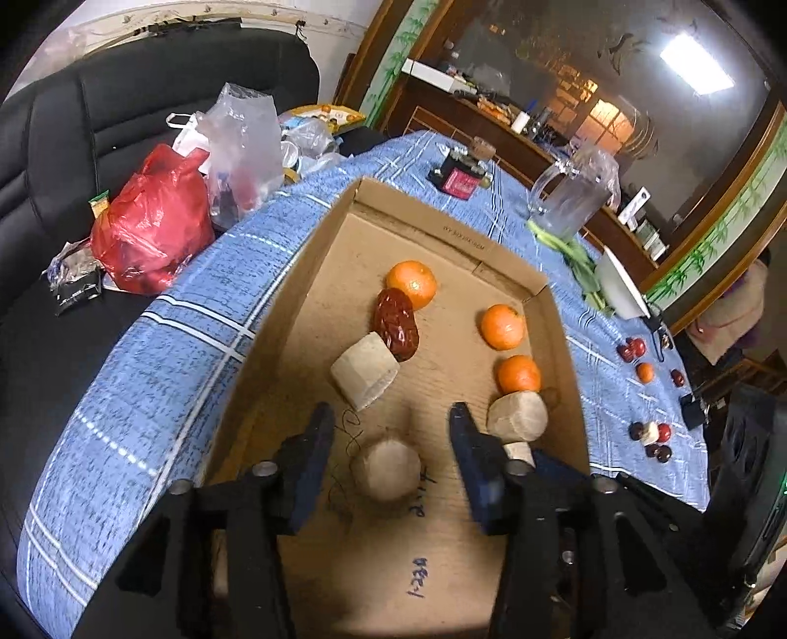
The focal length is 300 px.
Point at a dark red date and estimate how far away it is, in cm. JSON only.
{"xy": [394, 318], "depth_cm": 16.4}
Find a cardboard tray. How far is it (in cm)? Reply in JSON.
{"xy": [353, 575], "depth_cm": 10.4}
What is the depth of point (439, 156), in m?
0.44
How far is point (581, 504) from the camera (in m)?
0.06
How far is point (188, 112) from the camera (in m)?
0.51
